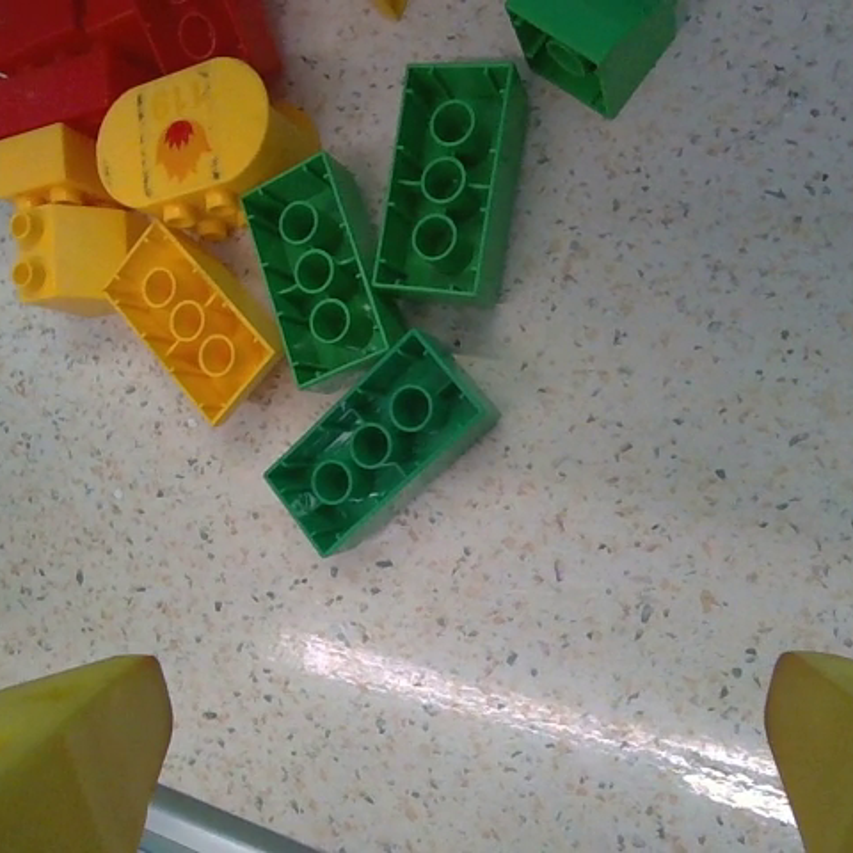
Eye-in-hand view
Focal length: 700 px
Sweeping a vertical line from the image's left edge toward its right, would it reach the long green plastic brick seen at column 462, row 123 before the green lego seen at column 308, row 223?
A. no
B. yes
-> A
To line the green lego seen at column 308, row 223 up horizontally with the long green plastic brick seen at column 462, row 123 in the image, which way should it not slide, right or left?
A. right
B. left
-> B
